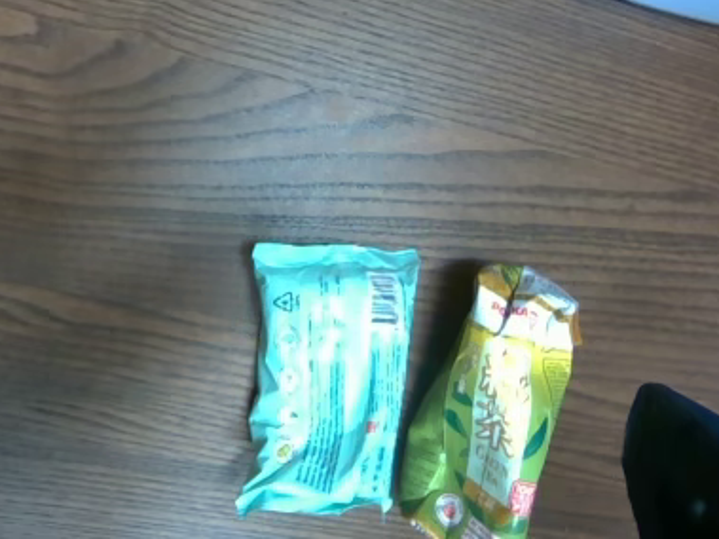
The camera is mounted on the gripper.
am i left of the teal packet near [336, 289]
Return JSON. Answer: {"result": true}
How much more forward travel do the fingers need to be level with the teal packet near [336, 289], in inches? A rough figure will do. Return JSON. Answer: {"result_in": 7}
